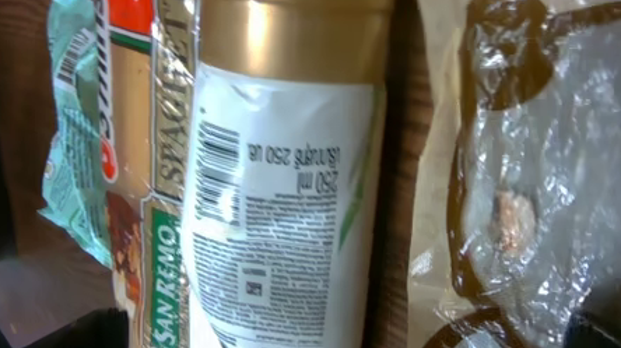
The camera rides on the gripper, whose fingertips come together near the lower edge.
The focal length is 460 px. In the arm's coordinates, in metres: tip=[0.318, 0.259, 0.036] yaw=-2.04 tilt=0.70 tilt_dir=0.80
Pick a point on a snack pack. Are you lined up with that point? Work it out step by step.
Snack pack: pixel (604, 178)
Going straight down, the gripper lands at: (437, 266)
Gap right in the image ≈ 0.038 m
Gap up in the image ≈ 0.032 m
Image right, in the arm's axes = (cos(yaw), sin(yaw)) = (cos(-2.04), sin(-2.04)) = (-0.452, -0.892)
Image up, in the arm's axes = (-sin(yaw), cos(yaw)) = (0.892, -0.452)
Move = gap right × image right + gap up × image up = 0.038 × (-0.452, -0.892) + 0.032 × (0.892, -0.452) = (0.011, -0.048) m
Target = tip + move = (0.318, 0.259) + (0.011, -0.048) = (0.329, 0.211) m
Distance to move = √(0.011² + (-0.048)²) = 0.049 m
Lined up (within 0.02 m)? 0.049 ≥ 0.02, so no
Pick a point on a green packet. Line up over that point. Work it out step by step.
Green packet: pixel (73, 190)
Going straight down, the gripper lands at: (437, 266)
Gap right in the image ≈ -0.190 m
Gap up in the image ≈ -0.009 m, after correcting for the viewing angle (in raw pixels, the point is above the landing spot)
Image right, in the arm's axes = (cos(yaw), sin(yaw)) = (cos(-2.04), sin(-2.04)) = (-0.452, -0.892)
Image up, in the arm's axes = (-sin(yaw), cos(yaw)) = (0.892, -0.452)
Move = gap right × image right + gap up × image up = -0.190 × (-0.452, -0.892) + (-0.009) × (0.892, -0.452) = (0.078, 0.174) m
Target = tip + move = (0.318, 0.259) + (0.078, 0.174) = (0.396, 0.433) m
Distance to move = √(0.078² + 0.174²) = 0.191 m
Lined up before moving (within 0.02 m)? 0.191 ≥ 0.02, so no
